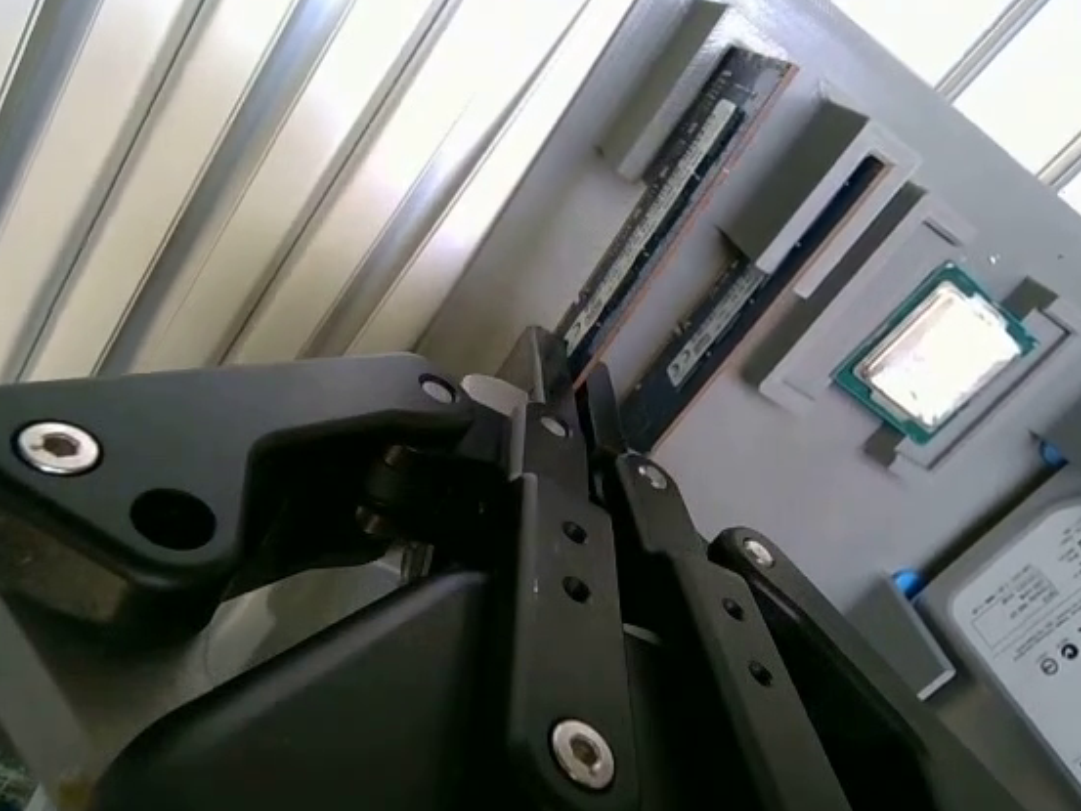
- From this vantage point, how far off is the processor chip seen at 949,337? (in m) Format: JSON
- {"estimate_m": 0.186}
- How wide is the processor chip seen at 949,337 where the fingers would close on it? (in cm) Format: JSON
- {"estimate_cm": 3.7}
